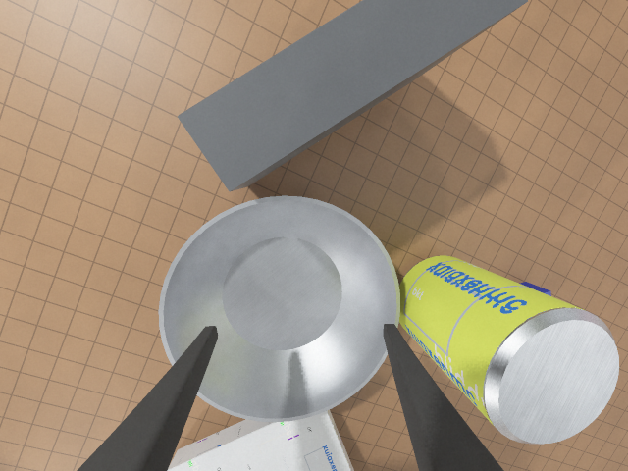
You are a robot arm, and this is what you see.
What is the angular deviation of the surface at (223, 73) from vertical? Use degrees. approximately 90°
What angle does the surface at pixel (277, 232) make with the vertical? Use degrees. approximately 48°
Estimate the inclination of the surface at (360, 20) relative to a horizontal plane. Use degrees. approximately 0°
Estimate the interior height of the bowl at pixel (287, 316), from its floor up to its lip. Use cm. approximately 4 centimetres
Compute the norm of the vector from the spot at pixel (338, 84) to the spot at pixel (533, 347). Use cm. approximately 14 centimetres
